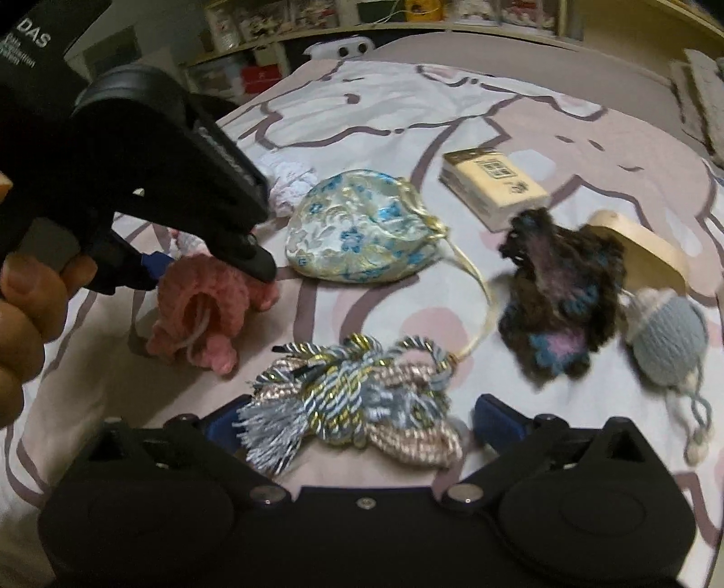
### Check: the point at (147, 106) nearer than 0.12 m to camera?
yes

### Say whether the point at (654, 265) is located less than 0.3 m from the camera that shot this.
yes

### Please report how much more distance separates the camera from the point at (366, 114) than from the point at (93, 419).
Roughly 0.20 m farther from the camera.

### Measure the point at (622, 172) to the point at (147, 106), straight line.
It's about 0.39 m.

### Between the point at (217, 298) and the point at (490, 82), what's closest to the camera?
Going with the point at (217, 298).

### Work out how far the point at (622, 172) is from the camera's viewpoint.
Looks like 0.26 m.

